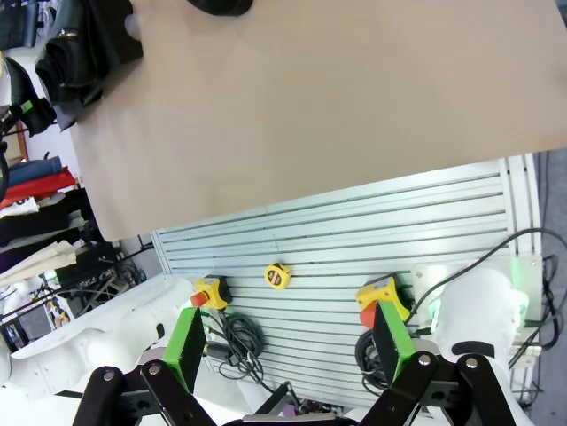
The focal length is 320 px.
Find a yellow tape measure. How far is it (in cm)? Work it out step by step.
Location: (278, 274)
Edge pixels: (265, 270), (289, 282)
Size in pixels = √((289 − 265)² + (282 − 270)²) = 27 px
Physical size ≈ 6.2 cm
Depth = focal length × physical size / size in pixels = 320 × 6.2 / 27 = 73.5 cm
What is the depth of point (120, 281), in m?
3.104
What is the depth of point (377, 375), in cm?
62.9
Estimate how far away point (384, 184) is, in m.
0.534
